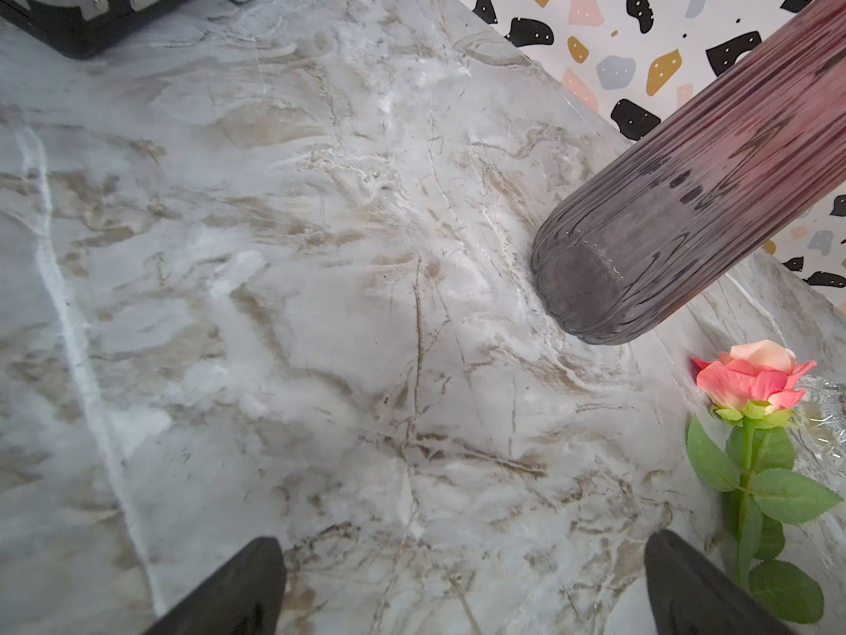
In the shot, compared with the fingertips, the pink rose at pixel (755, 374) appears higher.
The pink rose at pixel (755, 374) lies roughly 28.7 centimeters from the fingertips.
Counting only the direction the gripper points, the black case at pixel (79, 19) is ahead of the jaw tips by 14.9 centimeters.
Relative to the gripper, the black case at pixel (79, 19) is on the left.
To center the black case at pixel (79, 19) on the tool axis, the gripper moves 17.2 centimeters left and 13.1 centimeters up.
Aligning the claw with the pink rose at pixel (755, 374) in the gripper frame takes 21.7 centimeters right and 6.1 centimeters down.
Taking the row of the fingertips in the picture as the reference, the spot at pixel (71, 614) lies below it.
